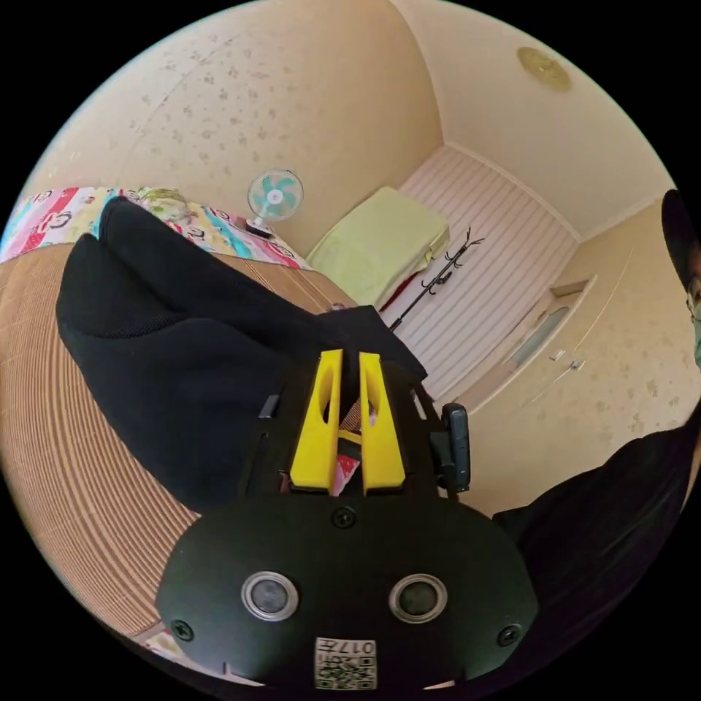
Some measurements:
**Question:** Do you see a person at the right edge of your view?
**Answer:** Yes, partly in view.

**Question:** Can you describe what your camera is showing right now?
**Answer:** I'm looking at a room with pale patterned wallpaper, where a black garment lies on a brown striped mat in front of my yellow gripper fingers. Behind it are colorful printed fabric, a fan, a light green covered object and a dark coat stand. Part of a person in dark clothing is visible at the right edge.

**Question:** Quick one: how much further out is the point at (452, 349) than the fan at pixel (274, 196)? Use m. Leave out the unit.
**Answer:** 1.25

**Question:** What distance separates the point at pixel (380, 241) from the camera? Use m. Leave out the unit.
**Answer:** 1.84

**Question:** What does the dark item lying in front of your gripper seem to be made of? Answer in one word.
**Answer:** Fabric

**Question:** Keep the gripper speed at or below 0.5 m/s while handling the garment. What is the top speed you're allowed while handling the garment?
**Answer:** 0.5 m/s

**Question:** Estimate the real-world distance between the fan at pixel (274, 196) and the point at pixel (380, 241). Use m. Leave out the unit.
**Answer:** 1.14

